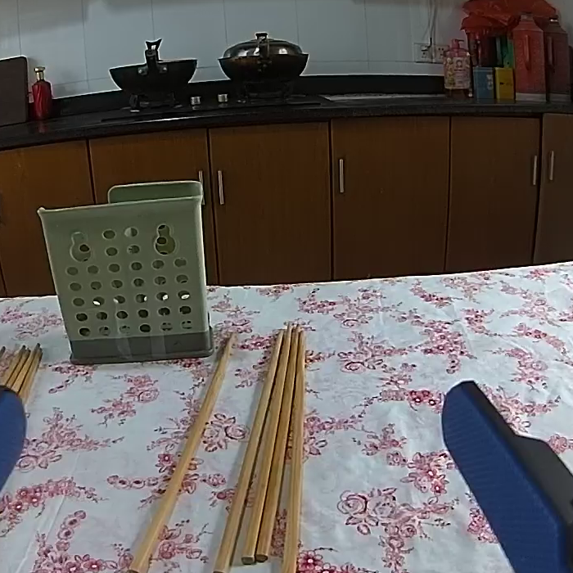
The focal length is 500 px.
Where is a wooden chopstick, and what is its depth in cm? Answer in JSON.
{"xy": [140, 564], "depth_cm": 21.8}
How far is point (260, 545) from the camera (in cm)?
23.1
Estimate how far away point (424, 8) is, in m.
1.89
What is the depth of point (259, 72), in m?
1.64
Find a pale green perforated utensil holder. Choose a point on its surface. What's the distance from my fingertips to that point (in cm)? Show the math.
Where the fingertips would meet: at (240, 389), depth ≈ 12.9 cm
Pale green perforated utensil holder: at (126, 258), depth ≈ 39.4 cm
Ahead = object depth − fingertip depth = 39.4 − 12.9 = 26.5 cm
Right of the fingertips ≈ -8.8 cm
Down from the fingertips ≈ -3.1 cm
Total distance = √(ahead² + right² + down²) = √(26.5² + (-8.8)² + (-3.1)²) = 28.1 cm
